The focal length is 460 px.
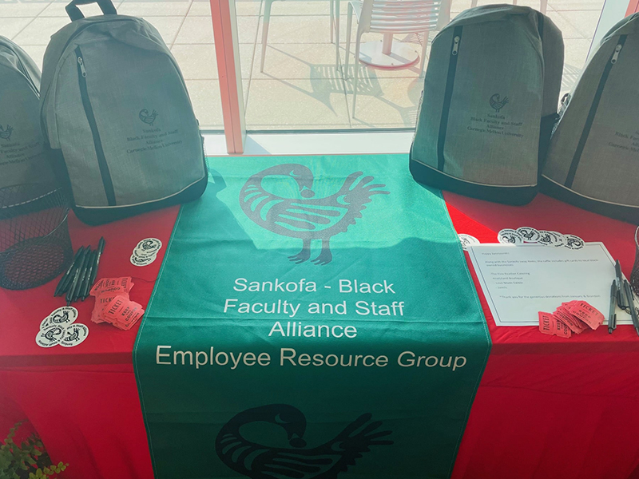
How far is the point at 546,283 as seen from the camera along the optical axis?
931 millimetres

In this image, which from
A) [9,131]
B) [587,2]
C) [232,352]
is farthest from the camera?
[587,2]

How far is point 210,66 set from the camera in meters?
2.13

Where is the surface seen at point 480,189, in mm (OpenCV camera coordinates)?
(393, -122, 1129)

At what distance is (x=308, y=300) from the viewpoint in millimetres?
893

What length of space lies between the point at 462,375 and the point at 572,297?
10.7 inches

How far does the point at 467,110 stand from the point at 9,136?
1.03 meters

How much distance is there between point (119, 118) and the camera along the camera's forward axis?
980 millimetres

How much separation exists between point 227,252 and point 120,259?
0.75ft

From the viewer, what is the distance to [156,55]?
0.99 metres

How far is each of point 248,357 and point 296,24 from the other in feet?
6.80

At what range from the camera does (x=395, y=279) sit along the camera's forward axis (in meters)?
0.94

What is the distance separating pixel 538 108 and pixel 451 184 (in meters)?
0.25

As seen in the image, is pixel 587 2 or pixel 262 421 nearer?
pixel 262 421

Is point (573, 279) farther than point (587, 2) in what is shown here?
No

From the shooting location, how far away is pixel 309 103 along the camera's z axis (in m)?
2.15

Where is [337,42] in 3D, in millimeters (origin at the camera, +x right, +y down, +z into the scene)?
(88, -980, 2281)

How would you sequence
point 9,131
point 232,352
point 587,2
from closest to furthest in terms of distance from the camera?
point 232,352
point 9,131
point 587,2

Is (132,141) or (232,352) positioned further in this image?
(132,141)

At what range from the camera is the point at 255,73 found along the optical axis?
224 centimetres

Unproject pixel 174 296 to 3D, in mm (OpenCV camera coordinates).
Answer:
(-286, 113, 893)

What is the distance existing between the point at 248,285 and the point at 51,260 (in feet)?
1.34

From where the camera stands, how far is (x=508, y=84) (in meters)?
1.03
